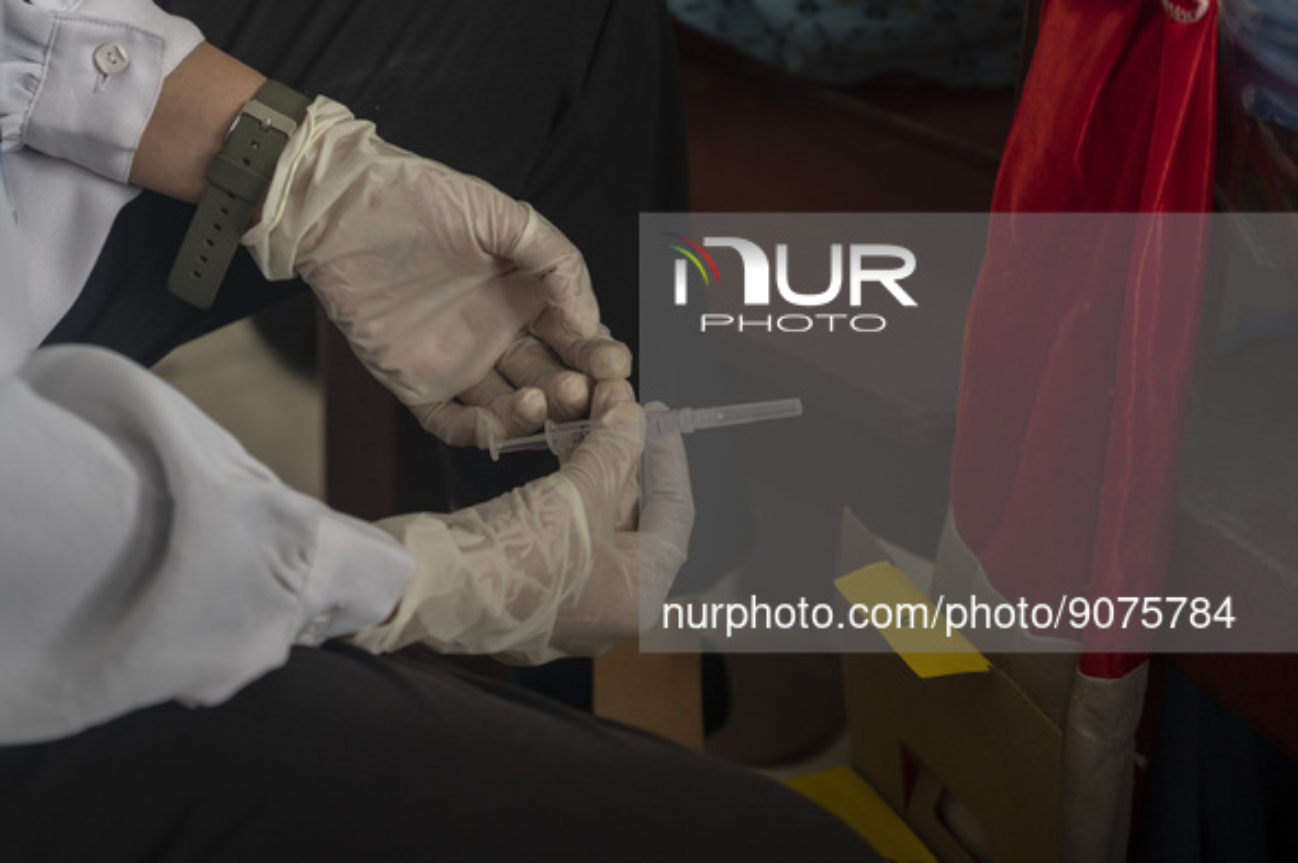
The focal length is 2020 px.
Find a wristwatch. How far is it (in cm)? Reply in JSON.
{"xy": [233, 192], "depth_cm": 80.4}
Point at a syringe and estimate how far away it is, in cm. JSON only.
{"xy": [653, 424], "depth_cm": 80.8}
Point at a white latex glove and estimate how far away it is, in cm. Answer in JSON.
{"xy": [433, 282], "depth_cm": 83.4}
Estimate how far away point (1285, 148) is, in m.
0.705
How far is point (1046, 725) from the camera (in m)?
0.814
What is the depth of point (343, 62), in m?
0.855
